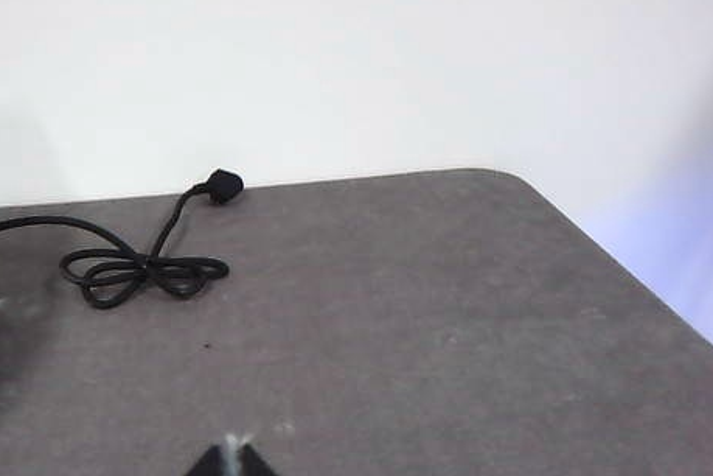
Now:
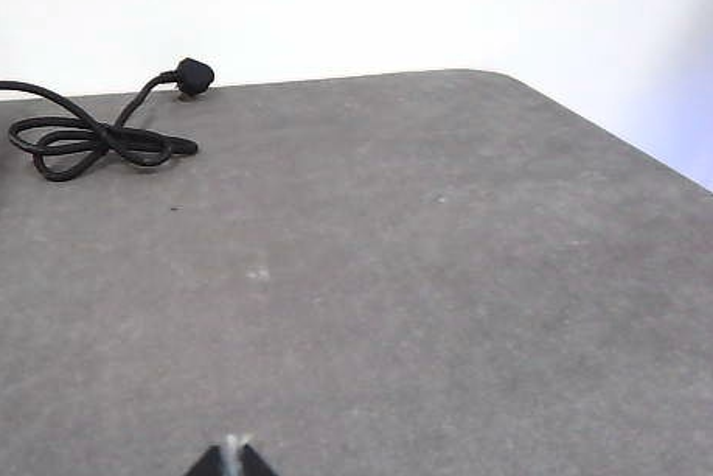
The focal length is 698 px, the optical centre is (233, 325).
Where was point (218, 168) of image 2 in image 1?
[247, 294]
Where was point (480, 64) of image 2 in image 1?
[493, 164]
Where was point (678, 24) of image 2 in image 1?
[685, 127]
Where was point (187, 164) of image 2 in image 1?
[218, 288]
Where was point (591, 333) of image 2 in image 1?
out of view
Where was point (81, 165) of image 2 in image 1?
[124, 294]
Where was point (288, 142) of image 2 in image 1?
[311, 262]
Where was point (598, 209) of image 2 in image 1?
[595, 356]
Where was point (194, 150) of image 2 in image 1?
[226, 272]
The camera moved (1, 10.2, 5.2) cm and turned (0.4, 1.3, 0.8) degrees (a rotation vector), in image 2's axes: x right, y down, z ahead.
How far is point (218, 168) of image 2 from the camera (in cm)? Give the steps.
In image 1: (247, 294)
Lens distortion: small
Corrected for the turn = (247, 294) rotated by (-0.4, -1.3, -0.8) degrees = (231, 299)
Parallax in y = 299 - 168 = 131 px
Pixels from centre = 299 - 325 = -26 px
Depth = (focal length × move down - pixels from centre × move ahead) / parallax = (698 × 10.2 - (-26) × 5.2) / 131 = (7119.6 - (-135.2)) / 131 = 7254.8 / 131 = 55.4 cm
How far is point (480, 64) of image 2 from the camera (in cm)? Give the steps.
In image 1: (493, 164)
Lens distortion: small
Corrected for the turn = (493, 164) rotated by (-0.4, -1.3, -0.8) degrees = (473, 167)
Parallax in y = 167 - 64 = 103 px
Pixels from centre = 167 - 325 = -158 px
Depth = (focal length × move down - pixels from centre × move ahead) / parallax = (698 × 10.2 - (-158) × 5.2) / 103 = (7119.6 - (-821.6)) / 103 = 7941.2 / 103 = 77.1 cm
